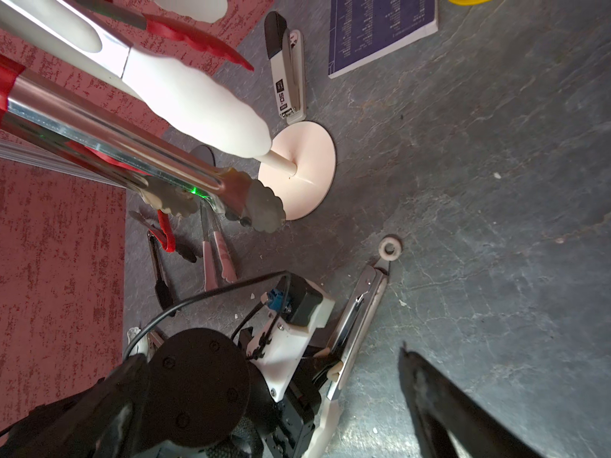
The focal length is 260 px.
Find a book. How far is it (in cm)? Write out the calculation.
Position in the image: (374, 27)
Edges: (330, 38), (419, 38)
Apparent span = 419 - 330 = 89 px
Real span ~ 11.9 cm
Depth = focal length * real span / apparent span = 260 * 11.9 / 89 = 34.8 cm
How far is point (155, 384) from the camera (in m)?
0.13
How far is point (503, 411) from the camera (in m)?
0.21
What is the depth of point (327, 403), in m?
0.28
